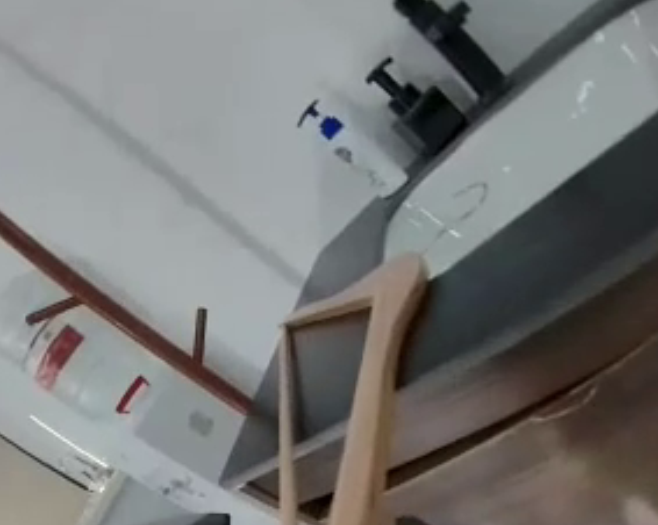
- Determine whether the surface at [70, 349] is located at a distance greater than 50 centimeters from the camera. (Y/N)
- Y
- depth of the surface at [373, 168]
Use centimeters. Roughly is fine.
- Roughly 49 centimeters.
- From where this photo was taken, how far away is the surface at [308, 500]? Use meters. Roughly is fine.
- That's 0.25 meters.
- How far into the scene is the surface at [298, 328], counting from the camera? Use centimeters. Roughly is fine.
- Close to 37 centimeters.
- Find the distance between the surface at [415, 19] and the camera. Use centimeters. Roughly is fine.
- It's about 43 centimeters away.
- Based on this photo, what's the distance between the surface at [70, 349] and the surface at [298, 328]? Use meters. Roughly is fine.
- Roughly 0.66 meters.
